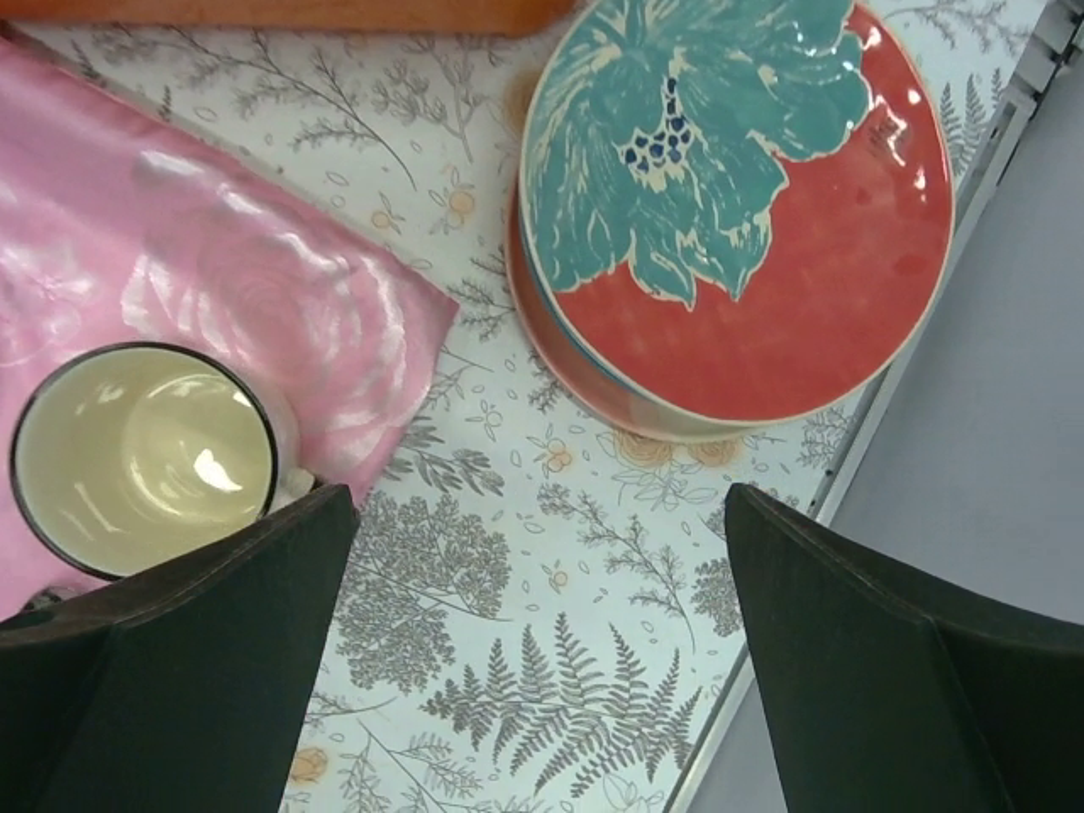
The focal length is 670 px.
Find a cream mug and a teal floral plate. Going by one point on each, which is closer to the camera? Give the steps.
Cream mug: at (144, 458), depth ~ 23.9 cm
Teal floral plate: at (746, 187), depth ~ 31.9 cm
Comparison: 23.9 < 31.9
Closer to the camera: cream mug
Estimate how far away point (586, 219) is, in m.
0.301
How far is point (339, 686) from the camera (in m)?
0.341
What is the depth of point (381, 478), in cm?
34.0
